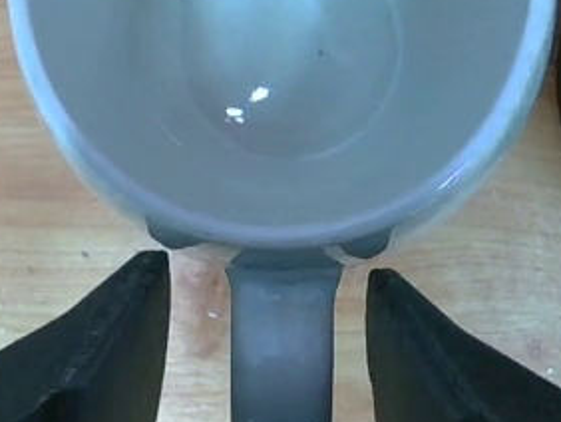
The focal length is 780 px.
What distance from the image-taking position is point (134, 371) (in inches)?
4.53

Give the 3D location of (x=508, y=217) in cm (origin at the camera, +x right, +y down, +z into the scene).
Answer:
(6.0, 0.2, 20.7)

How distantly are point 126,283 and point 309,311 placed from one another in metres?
0.03

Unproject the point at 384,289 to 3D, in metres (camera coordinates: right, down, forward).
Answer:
(0.017, 0.013, 0.129)

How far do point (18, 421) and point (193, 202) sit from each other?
0.174 feet

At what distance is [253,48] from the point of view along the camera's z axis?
0.16 m

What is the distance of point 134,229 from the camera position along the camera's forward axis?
21.0cm

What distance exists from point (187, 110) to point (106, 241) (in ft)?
0.21

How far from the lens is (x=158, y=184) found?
0.391ft

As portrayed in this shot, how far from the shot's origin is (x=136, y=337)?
0.380 feet

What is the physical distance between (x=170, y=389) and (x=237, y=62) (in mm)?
97

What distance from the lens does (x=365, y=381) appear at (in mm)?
212

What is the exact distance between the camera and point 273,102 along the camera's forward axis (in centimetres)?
16.7

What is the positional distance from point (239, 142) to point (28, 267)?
3.22 inches

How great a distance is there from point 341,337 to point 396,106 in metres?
0.08

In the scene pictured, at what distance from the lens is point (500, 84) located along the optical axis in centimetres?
11.1

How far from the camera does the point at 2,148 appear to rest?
0.21 metres

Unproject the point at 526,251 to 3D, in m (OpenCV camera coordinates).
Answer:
(0.065, 0.011, 0.208)
